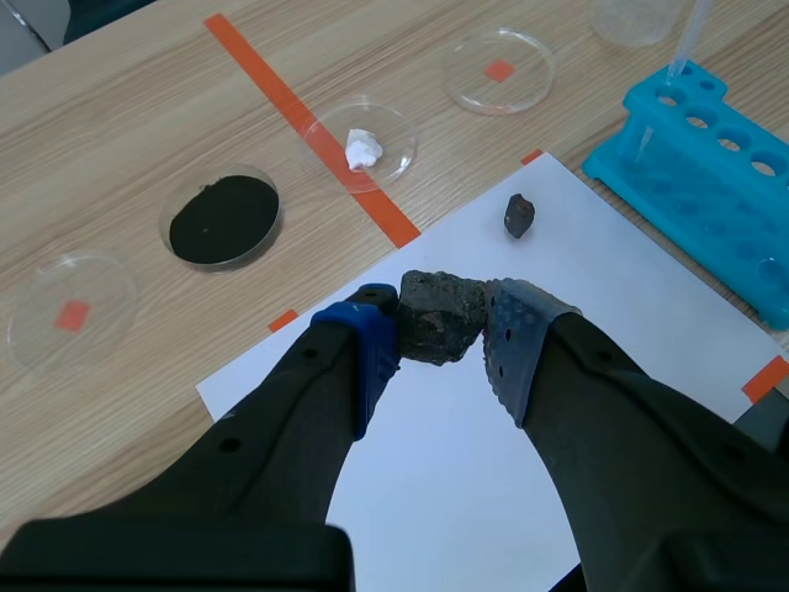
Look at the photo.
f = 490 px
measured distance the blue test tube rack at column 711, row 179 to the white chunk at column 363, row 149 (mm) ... 236
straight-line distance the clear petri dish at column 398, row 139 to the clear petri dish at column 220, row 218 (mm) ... 146
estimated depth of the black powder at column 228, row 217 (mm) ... 350
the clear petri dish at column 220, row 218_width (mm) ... 91
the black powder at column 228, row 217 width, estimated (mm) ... 80
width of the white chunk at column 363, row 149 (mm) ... 26
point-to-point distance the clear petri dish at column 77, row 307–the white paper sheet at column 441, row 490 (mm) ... 274
